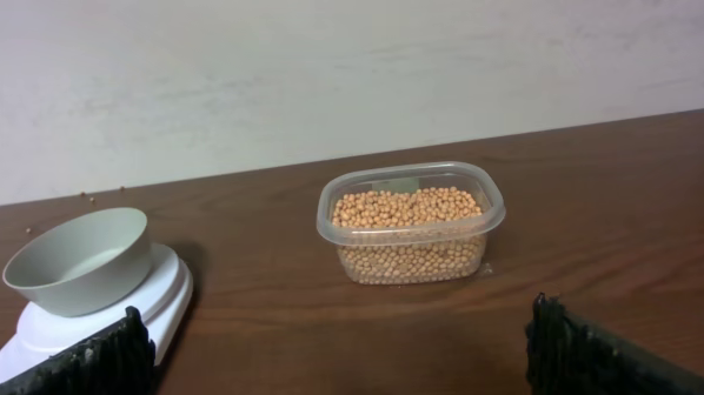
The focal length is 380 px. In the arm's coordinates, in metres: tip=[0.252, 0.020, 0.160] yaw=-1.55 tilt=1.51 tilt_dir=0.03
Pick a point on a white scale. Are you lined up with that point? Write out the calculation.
White scale: at (47, 333)
Spot straight below the gripper: below the picture
Gap right in the picture ≈ -0.266 m
Gap up in the picture ≈ 0.164 m
Picture right, in the arm's axes = (cos(yaw), sin(yaw)) = (cos(-1.55), sin(-1.55)) = (0.021, -1.000)
Picture up, in the arm's axes = (-sin(yaw), cos(yaw)) = (1.000, 0.021)
Move = gap right · picture right + gap up · picture up = -0.266 · (0.021, -1.000) + 0.164 · (1.000, 0.021) = (0.158, 0.269) m
New position = tip + move = (0.252, 0.020) + (0.158, 0.269) = (0.410, 0.289) m
Length of the move = √(0.158² + 0.269²) = 0.312 m
Lined up (within 0.02 m)? 0.312 ≥ 0.02, so no
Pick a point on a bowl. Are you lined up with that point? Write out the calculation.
Bowl: at (81, 258)
Spot straight below the gripper: below the picture
Gap right in the picture ≈ -0.275 m
Gap up in the picture ≈ 0.247 m
Picture right, in the arm's axes = (cos(yaw), sin(yaw)) = (cos(-1.55), sin(-1.55)) = (0.021, -1.000)
Picture up, in the arm's axes = (-sin(yaw), cos(yaw)) = (1.000, 0.021)
Move = gap right · picture right + gap up · picture up = -0.275 · (0.021, -1.000) + 0.247 · (1.000, 0.021) = (0.241, 0.280) m
New position = tip + move = (0.252, 0.020) + (0.241, 0.280) = (0.493, 0.300) m
Length of the move = √(0.241² + 0.280²) = 0.369 m
Lined up (within 0.02 m)? 0.369 ≥ 0.02, so no
